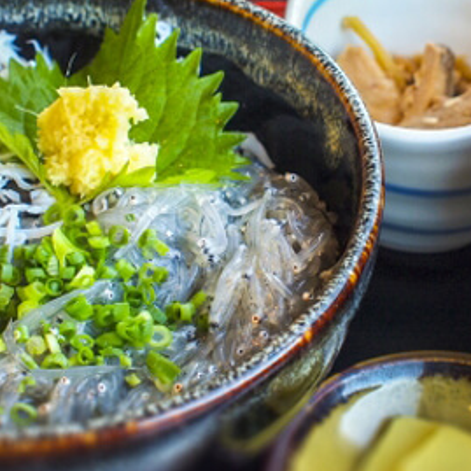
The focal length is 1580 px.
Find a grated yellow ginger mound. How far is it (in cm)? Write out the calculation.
Pixel: (91, 137)
Endpoints: (42, 158), (146, 112)
Span in pixels = sqrt((146 - 42)^2 + (158 - 112)^2) = 114 px
Real span: about 2.8 cm
Distance from the camera = focal length * real span / span in pixels = 1580 * 2.8 / 114 = 38.8 cm
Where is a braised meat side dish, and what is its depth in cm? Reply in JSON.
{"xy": [422, 84], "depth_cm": 45.8}
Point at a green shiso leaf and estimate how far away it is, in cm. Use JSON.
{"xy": [151, 86], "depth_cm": 40.8}
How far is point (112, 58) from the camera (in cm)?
41.7
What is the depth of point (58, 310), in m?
0.369
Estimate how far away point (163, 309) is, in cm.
37.8
